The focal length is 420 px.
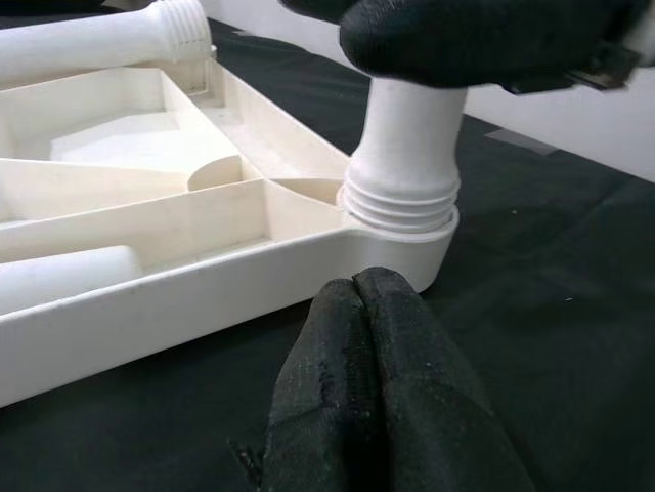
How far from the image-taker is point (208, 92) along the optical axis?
16.11 inches

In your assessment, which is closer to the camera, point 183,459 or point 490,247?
point 183,459

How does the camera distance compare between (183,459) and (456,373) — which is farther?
(183,459)

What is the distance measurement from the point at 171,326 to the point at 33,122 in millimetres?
250

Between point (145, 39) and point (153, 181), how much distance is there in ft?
0.672

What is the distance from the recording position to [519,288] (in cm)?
22.1

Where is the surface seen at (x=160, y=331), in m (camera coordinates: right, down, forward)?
(-0.065, 0.032, 0.155)

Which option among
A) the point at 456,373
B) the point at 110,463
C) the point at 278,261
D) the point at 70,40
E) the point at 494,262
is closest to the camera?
the point at 456,373

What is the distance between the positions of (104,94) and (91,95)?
1.0 cm

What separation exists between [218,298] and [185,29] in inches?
11.85

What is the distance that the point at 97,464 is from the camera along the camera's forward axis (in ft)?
0.449

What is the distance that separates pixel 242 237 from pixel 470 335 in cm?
12.4

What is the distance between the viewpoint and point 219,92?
15.72 inches

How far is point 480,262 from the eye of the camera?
0.777ft

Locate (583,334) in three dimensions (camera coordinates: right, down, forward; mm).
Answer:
(122, 42, 198)

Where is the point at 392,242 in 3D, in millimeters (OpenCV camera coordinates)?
(26, -2, 177)

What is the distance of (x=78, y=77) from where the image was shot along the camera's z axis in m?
0.328

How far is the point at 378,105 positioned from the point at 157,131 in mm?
240

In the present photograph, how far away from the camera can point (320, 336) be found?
6.9 centimetres

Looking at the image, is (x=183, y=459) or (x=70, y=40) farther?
(x=70, y=40)

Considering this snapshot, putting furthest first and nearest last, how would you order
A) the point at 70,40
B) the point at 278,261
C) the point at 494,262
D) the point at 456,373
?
1. the point at 70,40
2. the point at 494,262
3. the point at 278,261
4. the point at 456,373

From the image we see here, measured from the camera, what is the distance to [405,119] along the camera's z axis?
0.158 m

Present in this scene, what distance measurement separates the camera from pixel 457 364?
0.216ft
